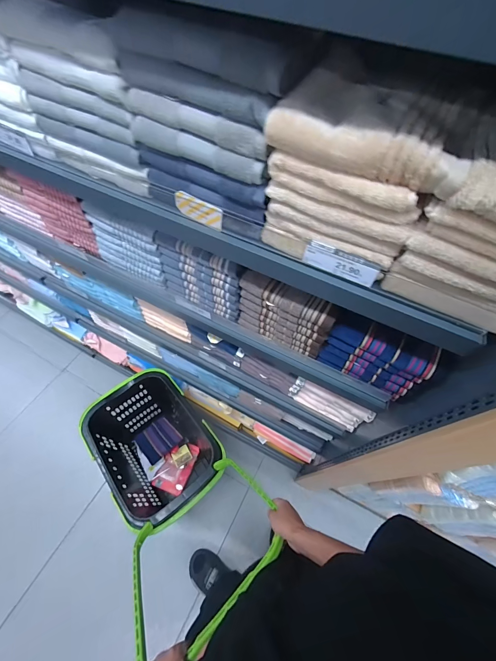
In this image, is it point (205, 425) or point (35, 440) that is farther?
point (35, 440)

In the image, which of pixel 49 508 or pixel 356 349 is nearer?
pixel 356 349

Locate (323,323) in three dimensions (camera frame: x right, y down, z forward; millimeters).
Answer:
(133, -13, 499)

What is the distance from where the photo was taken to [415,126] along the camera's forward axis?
10.21 inches

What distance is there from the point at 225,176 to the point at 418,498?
947mm

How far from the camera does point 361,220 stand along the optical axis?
33.3 centimetres

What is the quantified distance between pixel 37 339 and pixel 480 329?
7.879 ft

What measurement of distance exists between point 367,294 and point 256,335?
303mm

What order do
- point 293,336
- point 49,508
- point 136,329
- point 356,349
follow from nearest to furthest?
point 356,349
point 293,336
point 136,329
point 49,508

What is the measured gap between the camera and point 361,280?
15.39 inches

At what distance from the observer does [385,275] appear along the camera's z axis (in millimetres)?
375

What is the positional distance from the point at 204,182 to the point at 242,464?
1.318 meters

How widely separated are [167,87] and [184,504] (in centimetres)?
107.2

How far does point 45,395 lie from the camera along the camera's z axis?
1751 millimetres

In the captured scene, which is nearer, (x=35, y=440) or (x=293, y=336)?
(x=293, y=336)

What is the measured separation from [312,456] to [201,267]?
0.937m

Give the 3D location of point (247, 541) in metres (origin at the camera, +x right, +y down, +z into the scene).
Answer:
(-0.003, 0.904, 1.213)

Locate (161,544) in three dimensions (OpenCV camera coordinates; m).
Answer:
(-0.359, 0.893, 1.181)

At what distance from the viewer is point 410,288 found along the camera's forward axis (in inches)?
14.42

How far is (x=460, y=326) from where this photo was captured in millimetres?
368

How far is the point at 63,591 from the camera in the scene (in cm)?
119.3

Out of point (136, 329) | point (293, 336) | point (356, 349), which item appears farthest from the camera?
point (136, 329)

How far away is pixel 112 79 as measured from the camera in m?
0.358
